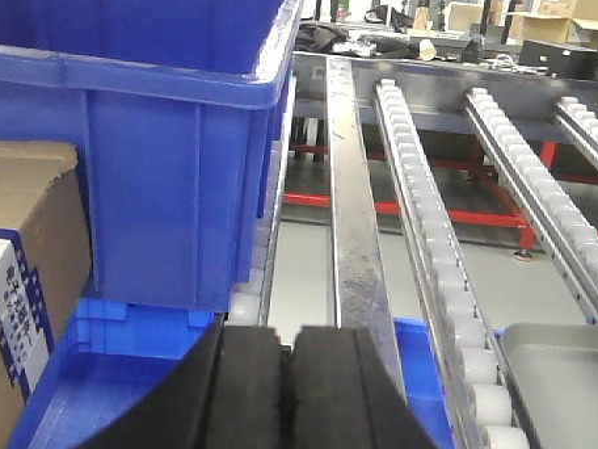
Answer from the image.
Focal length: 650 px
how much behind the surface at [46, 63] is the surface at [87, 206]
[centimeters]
5.8 cm
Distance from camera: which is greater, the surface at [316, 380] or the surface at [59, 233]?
the surface at [59, 233]
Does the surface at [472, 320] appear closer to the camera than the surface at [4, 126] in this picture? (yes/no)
no
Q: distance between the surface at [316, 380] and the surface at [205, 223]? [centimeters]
31.2 cm
